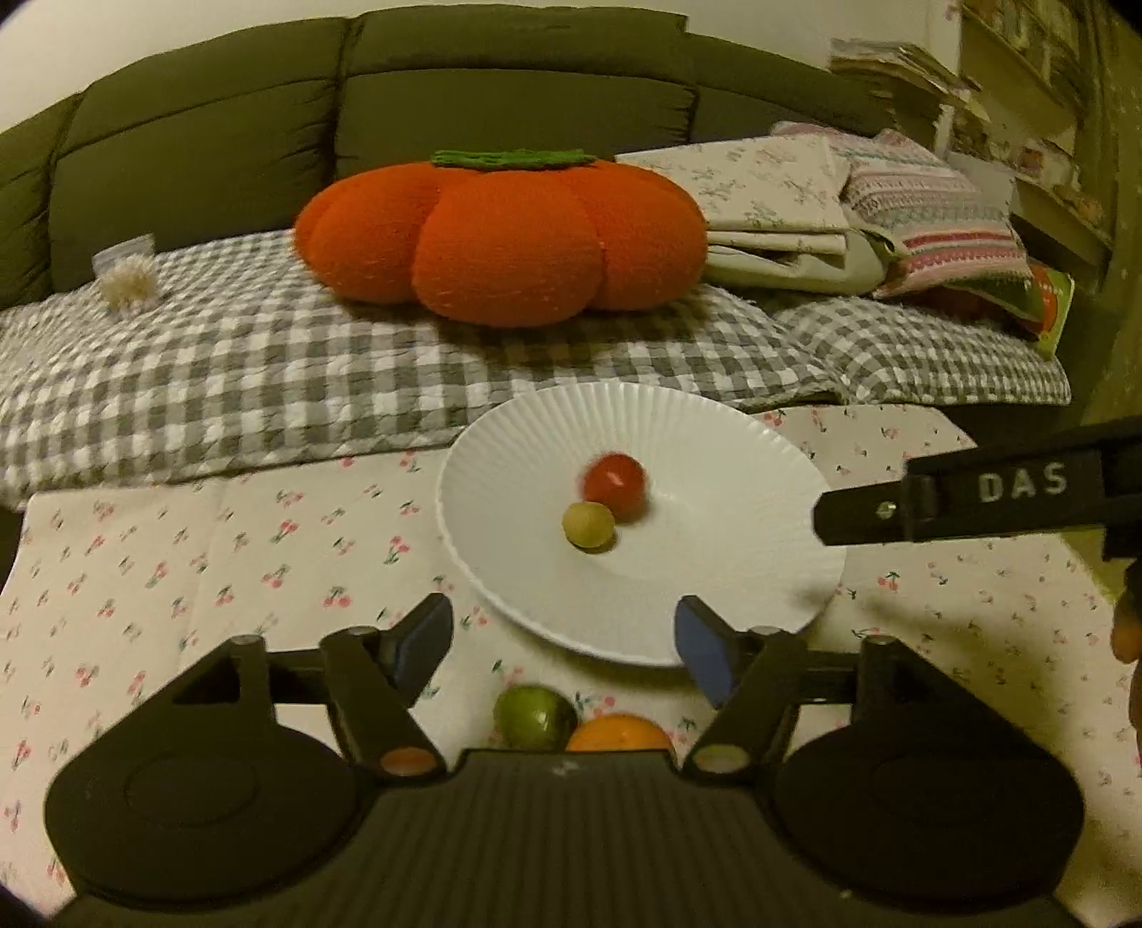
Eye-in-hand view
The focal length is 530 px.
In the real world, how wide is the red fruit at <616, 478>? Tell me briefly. About 1.4 inches across.
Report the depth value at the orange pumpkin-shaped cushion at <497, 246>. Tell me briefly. Approximately 12.0 inches.
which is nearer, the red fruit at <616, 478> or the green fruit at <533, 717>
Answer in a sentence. The green fruit is in front.
